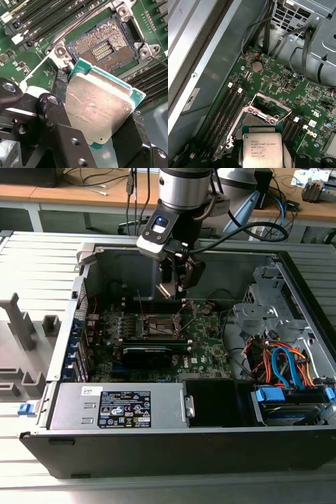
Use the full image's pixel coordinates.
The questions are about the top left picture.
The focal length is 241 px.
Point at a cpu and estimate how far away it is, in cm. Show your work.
Location: (101, 104)
Opposite edges: (67, 90), (123, 122)
Size in pixels = √((123 − 67)² + (122 − 90)²) = 64 px
True size ≈ 4.0 cm
Distance from the camera = focal length × true size / size in pixels = 241 × 4.0 / 64 = 15.1 cm
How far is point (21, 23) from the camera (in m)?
0.227
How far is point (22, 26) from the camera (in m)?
0.228
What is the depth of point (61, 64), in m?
0.241
